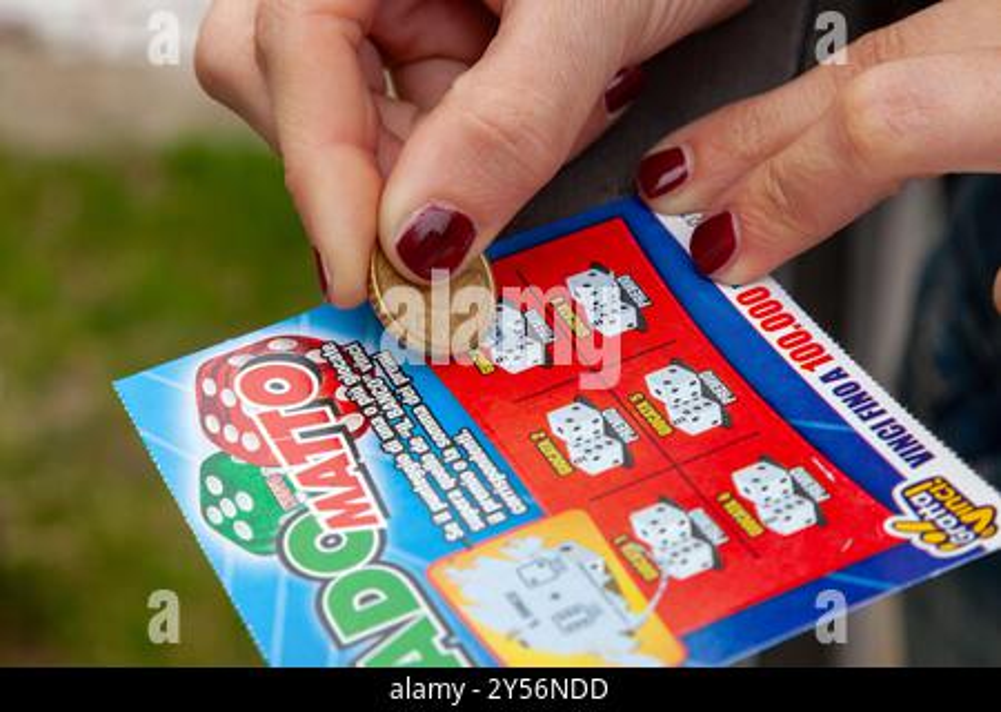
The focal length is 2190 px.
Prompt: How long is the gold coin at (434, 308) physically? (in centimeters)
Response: ~2.1 cm.

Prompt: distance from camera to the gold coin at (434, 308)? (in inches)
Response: ~14.6 in.

